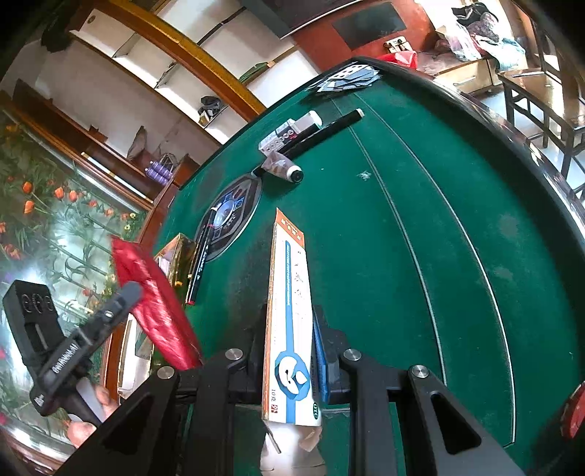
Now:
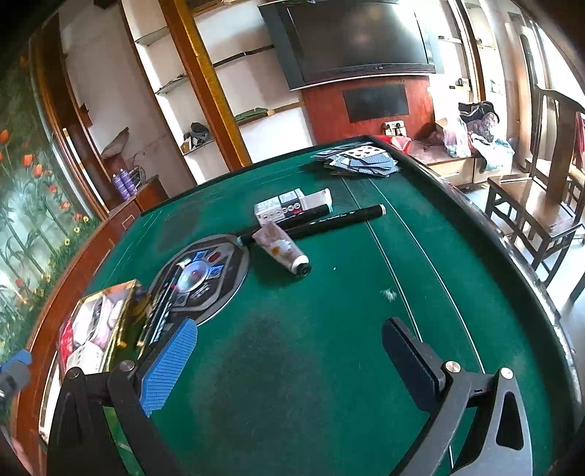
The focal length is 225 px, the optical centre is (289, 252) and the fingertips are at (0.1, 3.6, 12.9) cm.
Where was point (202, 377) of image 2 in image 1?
[232, 281]
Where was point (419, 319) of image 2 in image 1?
[392, 190]
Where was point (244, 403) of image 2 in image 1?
[259, 290]
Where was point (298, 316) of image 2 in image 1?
[295, 212]
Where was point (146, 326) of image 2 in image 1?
[193, 262]
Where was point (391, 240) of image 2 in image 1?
[369, 135]
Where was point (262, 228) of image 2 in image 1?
[267, 158]
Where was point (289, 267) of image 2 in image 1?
[286, 178]
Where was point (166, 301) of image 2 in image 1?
[205, 238]
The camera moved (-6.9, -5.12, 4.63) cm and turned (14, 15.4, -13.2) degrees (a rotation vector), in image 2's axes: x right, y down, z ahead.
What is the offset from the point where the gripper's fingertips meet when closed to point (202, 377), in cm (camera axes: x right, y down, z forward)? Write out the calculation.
In image 1: (232, 281)
Lens distortion: too large to triangulate
Depth by eye ≈ 19.1 cm
Right of the camera ≈ -8.8 cm
Down from the camera ≈ 12.6 cm
From the fingertips = (right, down, depth) - fingertips = (-8.8, 12.6, 19.1) - (0.1, 3.6, 12.9) = (-8.9, 9.0, 6.2) cm
If I closed now, would that point be between the fingertips? no
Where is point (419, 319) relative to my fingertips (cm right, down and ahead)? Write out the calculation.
In image 1: (392, 190)
Lens distortion: too large to triangulate
Depth by eye ≈ 17.1 cm
Right of the camera ≈ 11.7 cm
Down from the camera ≈ 6.0 cm
From the fingertips = (right, down, depth) - fingertips = (11.7, 6.0, 17.1) - (0.1, 3.6, 12.9) = (11.6, 2.4, 4.2) cm
If I closed now, would that point be between the fingertips? no
